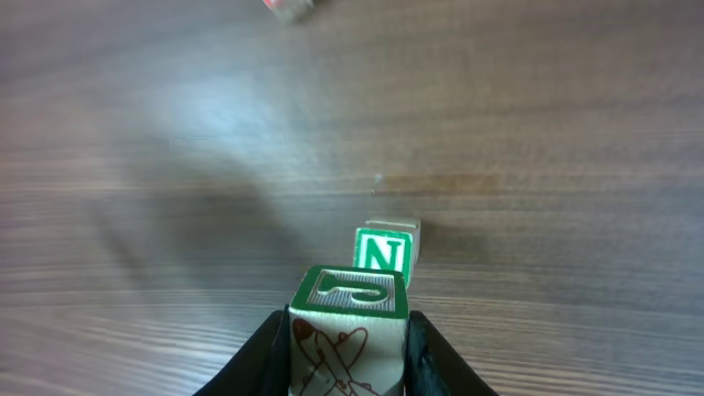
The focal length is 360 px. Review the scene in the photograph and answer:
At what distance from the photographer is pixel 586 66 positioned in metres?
0.239

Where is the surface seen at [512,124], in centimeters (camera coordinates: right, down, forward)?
(11.6, -5.1, 25.1)

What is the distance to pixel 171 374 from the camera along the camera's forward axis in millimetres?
329

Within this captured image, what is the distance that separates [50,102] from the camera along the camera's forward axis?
0.362 meters

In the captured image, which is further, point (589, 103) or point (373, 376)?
point (589, 103)

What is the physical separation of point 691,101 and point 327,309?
276 mm

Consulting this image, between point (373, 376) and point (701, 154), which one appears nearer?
point (373, 376)

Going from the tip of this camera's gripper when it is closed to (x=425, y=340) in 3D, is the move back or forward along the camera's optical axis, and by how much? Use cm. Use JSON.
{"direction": "back", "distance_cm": 2.0}

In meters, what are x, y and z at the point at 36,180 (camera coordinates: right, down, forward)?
(-0.324, -0.017, 0.367)

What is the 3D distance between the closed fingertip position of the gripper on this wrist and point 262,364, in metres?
0.033

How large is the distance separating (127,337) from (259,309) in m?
0.147

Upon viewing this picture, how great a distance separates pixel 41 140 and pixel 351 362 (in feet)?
1.426

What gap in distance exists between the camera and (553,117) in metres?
0.245

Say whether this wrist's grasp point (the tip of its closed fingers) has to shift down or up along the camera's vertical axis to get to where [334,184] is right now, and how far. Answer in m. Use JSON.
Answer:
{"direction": "up", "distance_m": 0.045}

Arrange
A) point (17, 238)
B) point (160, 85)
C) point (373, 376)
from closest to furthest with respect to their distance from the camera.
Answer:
point (373, 376)
point (160, 85)
point (17, 238)

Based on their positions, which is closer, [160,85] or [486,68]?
[486,68]

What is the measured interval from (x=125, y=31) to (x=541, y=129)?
37.4 cm

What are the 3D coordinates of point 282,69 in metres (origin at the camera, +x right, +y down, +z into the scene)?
(-0.055, -0.106, 0.296)

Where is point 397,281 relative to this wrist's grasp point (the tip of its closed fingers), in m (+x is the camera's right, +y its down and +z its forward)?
(0.014, -0.011, 0.008)

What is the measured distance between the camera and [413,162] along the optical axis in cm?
26.9

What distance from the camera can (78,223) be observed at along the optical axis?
35.4 centimetres

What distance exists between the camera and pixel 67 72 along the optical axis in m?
0.355

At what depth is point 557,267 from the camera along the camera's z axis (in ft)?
0.805

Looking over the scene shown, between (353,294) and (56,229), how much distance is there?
0.402m

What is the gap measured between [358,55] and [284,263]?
0.584ft

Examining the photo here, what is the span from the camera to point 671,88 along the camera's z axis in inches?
8.94

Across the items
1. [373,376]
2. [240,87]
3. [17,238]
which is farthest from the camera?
[17,238]
